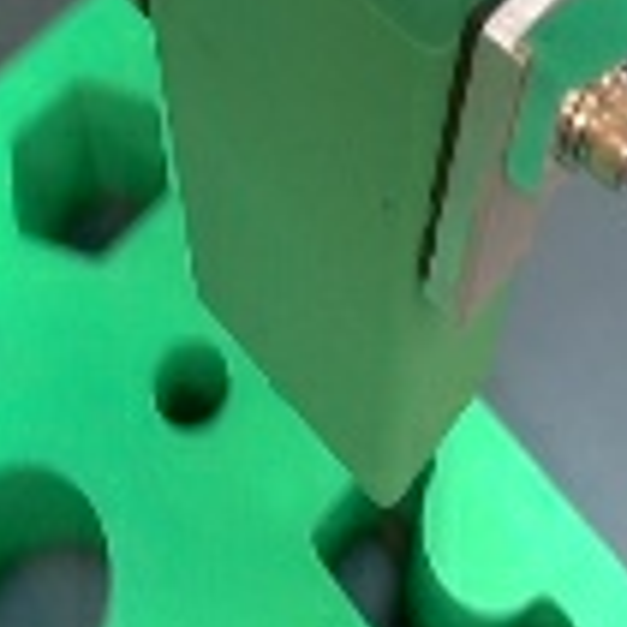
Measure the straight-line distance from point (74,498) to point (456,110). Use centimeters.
17.9 cm.
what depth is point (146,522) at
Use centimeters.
25.0 cm.
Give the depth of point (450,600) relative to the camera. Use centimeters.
24.7 cm.
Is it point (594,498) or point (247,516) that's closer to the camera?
Point (247,516).
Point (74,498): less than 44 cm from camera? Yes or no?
Yes.
